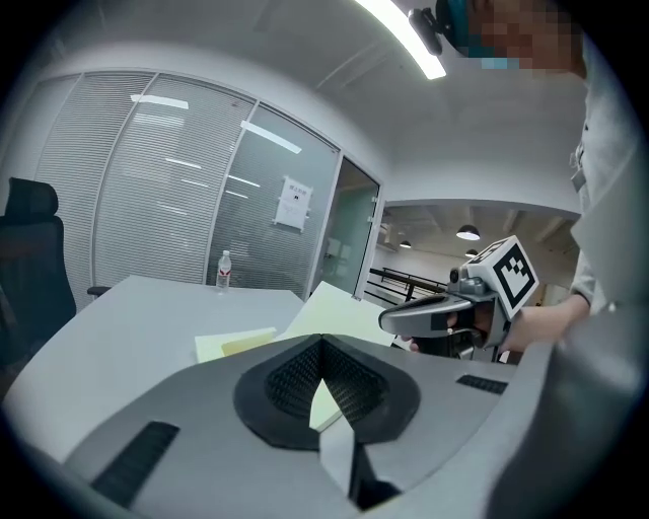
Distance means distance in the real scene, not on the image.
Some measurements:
(1) How far is it from pixel (x=273, y=270) over to pixel (x=291, y=148)?
Solution: Around 4.1 feet.
(2) What's the depth of pixel (x=202, y=274) in this frame?
Solution: 3.5 feet.
(3) Let me know the depth of pixel (x=195, y=359).
Solution: Estimated at 0.9 feet.
(4) Depth estimate for pixel (x=291, y=148), please.
Solution: Depth: 4.3 feet.
(5) what is distance of pixel (x=398, y=280) to the camera
Solution: 6.9 feet, roughly.
(6) What's the distance to pixel (x=253, y=312) from the camera position?
Solution: Around 2.1 feet.
(7) i need the depth for pixel (x=416, y=243)
Solution: Roughly 13.8 feet.
(8) what depth is pixel (x=273, y=270) at
Solution: It's roughly 4.9 feet from the lens.
